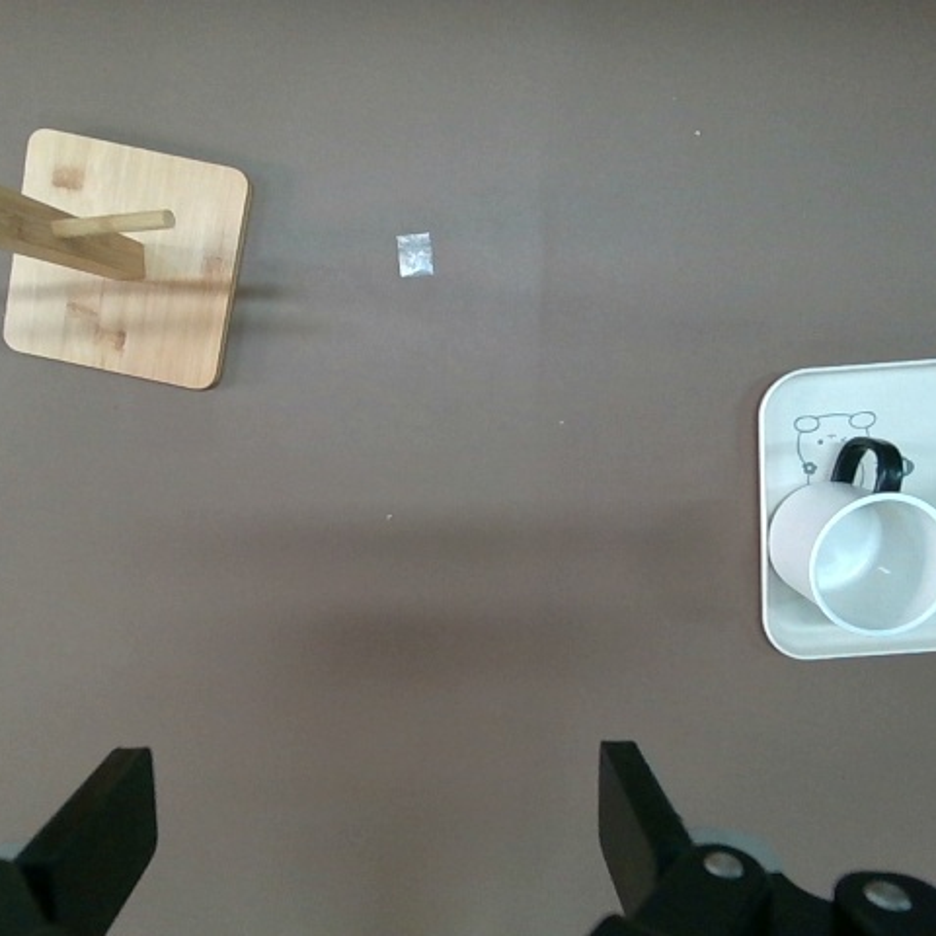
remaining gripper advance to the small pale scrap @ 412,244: 39cm
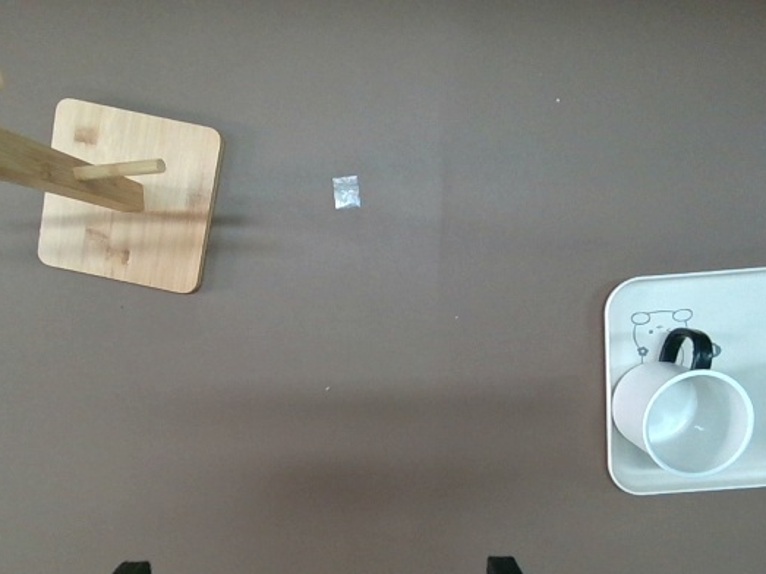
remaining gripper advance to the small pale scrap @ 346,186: 39cm
